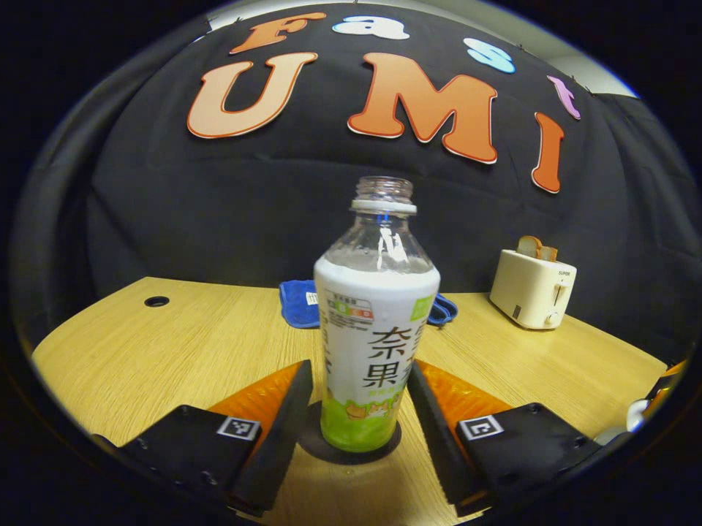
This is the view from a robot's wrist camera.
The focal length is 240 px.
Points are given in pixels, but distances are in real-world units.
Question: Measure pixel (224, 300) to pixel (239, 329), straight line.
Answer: 4.6 inches.

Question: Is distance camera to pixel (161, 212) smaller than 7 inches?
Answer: No.

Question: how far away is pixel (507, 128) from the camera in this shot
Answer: 15.0 inches.

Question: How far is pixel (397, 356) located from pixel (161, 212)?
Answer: 21.3 inches.

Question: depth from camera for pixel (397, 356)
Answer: 3.8 inches.

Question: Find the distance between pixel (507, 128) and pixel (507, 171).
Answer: 5.2 inches.

